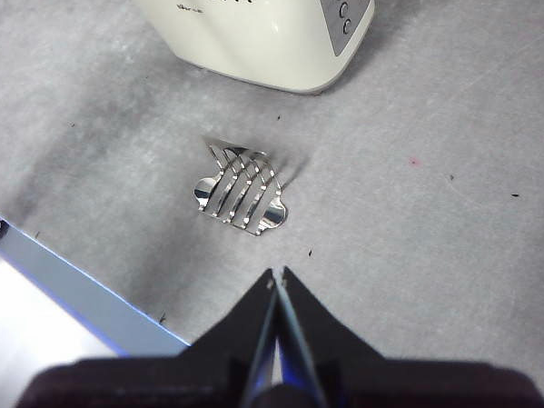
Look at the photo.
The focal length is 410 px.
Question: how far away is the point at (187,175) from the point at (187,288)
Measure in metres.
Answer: 0.130

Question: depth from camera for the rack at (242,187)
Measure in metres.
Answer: 0.442

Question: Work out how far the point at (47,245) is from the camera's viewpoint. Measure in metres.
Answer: 0.496

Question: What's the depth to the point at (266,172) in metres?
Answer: 0.439

